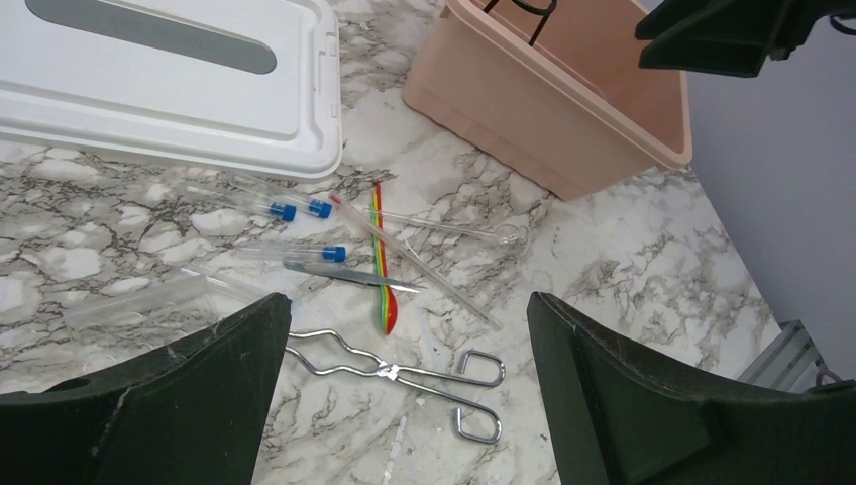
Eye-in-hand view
If this photo were placed immediately to the left of another photo, would the white lid be closer to the join than to this photo's outer edge?
no
Is the gripper's right side, from the camera's view, the side facing the white lid?
no
